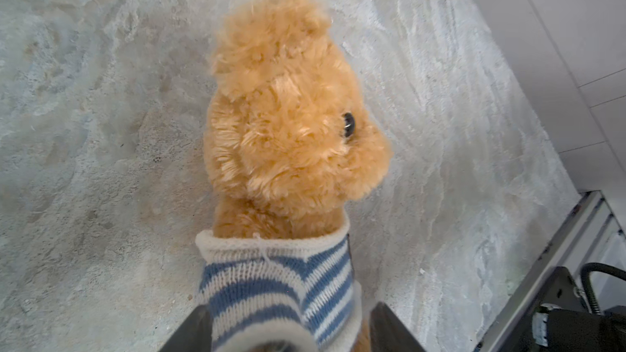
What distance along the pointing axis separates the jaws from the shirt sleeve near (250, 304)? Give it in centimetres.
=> 2.2 centimetres.
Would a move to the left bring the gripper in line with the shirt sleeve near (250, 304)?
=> Yes.
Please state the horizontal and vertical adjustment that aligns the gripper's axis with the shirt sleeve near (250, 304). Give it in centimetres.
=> Left by 1.6 centimetres and down by 2.1 centimetres.
